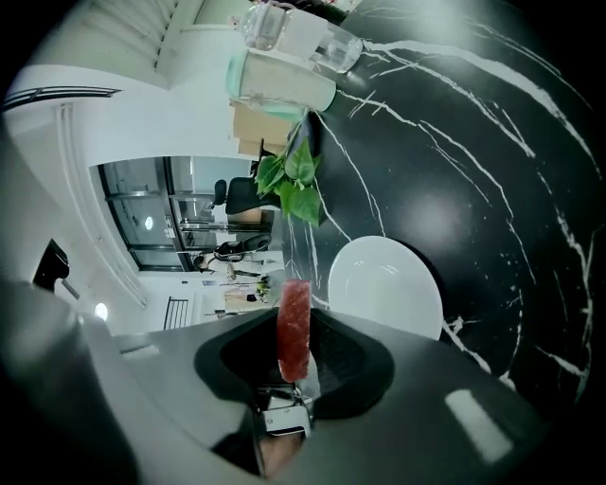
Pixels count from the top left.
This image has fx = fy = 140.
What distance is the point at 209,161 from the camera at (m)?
About 2.38 m

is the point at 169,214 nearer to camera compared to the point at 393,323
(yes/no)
No

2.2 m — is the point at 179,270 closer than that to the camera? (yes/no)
No

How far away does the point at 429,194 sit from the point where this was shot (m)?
About 0.09 m

